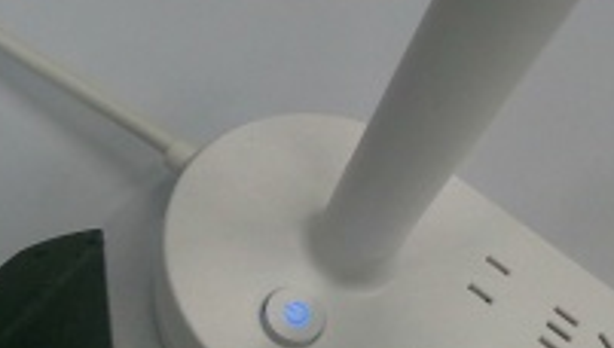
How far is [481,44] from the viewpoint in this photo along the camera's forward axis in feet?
0.377

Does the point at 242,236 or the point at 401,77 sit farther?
the point at 242,236

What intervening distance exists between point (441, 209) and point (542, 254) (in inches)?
1.34

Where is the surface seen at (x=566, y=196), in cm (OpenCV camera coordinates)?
(10.3, 0.9, 26.2)

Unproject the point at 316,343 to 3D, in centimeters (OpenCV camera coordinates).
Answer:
(0.2, 4.2, 16.3)

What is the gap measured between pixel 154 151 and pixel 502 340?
0.125 metres

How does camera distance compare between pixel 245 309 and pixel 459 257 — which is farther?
pixel 459 257

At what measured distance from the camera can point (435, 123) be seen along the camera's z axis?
0.131 meters

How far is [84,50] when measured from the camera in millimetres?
243

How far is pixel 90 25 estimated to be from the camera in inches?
9.86

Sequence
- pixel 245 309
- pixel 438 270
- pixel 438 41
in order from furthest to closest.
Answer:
pixel 438 270 > pixel 245 309 > pixel 438 41

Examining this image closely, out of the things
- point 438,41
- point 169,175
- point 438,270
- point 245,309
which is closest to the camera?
point 438,41

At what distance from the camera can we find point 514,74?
12.0cm

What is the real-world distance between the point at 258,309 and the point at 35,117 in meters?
0.108

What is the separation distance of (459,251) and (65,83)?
0.135 m

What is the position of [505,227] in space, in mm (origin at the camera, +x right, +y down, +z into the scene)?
(61, 17, 203)

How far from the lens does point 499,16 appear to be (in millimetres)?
110

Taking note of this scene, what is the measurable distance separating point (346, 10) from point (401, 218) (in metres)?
0.161

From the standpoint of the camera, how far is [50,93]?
0.226 metres

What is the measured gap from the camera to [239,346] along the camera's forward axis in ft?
0.517

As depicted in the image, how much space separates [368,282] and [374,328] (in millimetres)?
13

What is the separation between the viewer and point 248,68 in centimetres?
25.9
